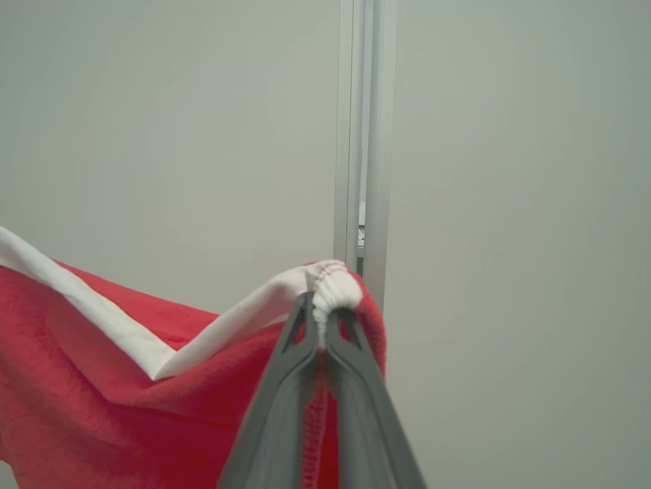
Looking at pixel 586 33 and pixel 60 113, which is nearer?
pixel 586 33

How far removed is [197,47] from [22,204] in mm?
348

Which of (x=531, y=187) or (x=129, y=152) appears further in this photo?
(x=129, y=152)

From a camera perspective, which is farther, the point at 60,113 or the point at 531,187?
the point at 60,113

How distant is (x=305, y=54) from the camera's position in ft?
1.523

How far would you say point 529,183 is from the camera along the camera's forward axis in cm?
43.8

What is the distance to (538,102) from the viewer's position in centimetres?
43.7

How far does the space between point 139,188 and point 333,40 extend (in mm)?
338

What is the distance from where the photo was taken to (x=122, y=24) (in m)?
0.472

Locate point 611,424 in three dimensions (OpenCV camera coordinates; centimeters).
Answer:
(36.8, 23.0, 40.7)

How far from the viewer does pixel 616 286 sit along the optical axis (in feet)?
1.350

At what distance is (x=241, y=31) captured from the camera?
46.8 cm

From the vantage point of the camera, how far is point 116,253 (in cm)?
49.3

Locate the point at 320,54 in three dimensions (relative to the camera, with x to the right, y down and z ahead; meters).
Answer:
(-0.008, -0.251, 0.462)

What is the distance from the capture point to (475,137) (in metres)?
0.455

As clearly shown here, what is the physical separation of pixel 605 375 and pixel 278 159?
51.3cm

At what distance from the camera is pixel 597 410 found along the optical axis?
412 mm

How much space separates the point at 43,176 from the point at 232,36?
0.341 metres

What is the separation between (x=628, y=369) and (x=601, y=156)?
0.268m

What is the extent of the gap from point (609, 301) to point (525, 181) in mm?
182

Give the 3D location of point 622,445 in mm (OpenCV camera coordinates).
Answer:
(384, 257, 403)
